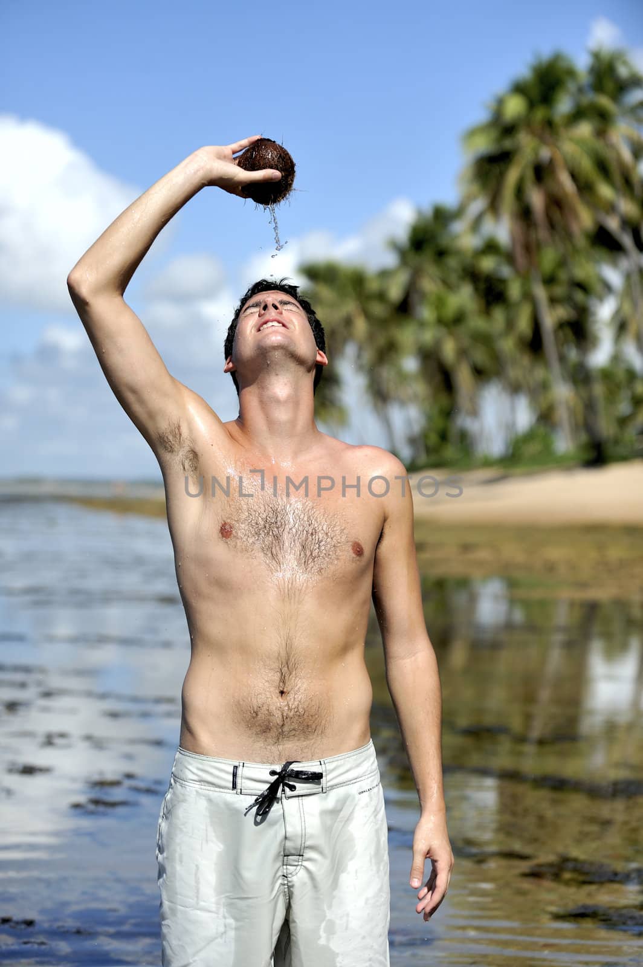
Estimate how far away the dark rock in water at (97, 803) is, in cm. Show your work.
Edges: (70, 807), (130, 801)
Physical size ≈ 33.2 cm
Size in the image = √((130 − 70)² + (807 − 801)²) = 60 px
Focal length ≈ 1180 px
Distance = focal length × physical size / size in the image = 1180 × 33.2 / 60 = 652.9 cm
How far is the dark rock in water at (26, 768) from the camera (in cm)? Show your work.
Edges: (7, 768), (51, 771)
Physical size ≈ 26.6 cm
Size in the image = √((51 − 7)² + (771 − 768)²) = 44 px
Distance = focal length × physical size / size in the image = 1180 × 26.6 / 44 = 713.4 cm
